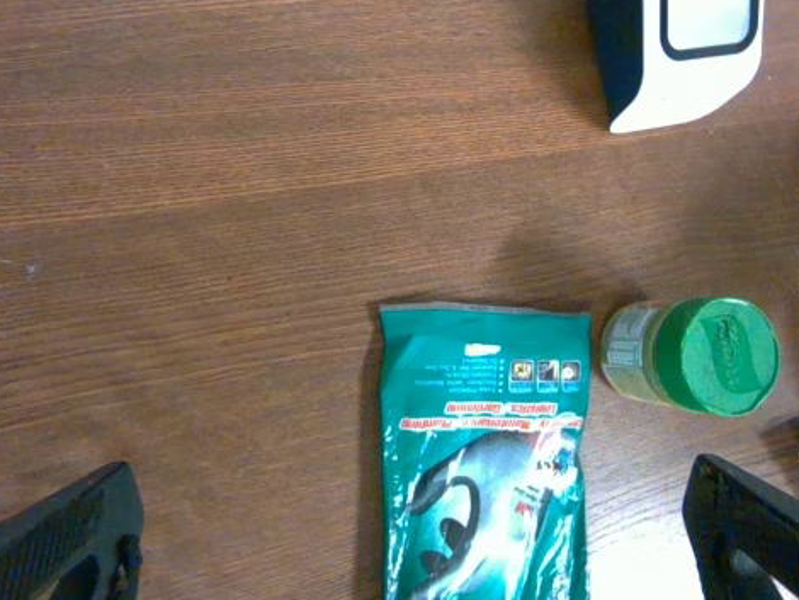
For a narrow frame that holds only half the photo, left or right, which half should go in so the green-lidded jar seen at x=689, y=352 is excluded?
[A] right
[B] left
B
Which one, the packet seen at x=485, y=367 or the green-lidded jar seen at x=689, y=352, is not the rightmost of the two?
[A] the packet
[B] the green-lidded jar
A
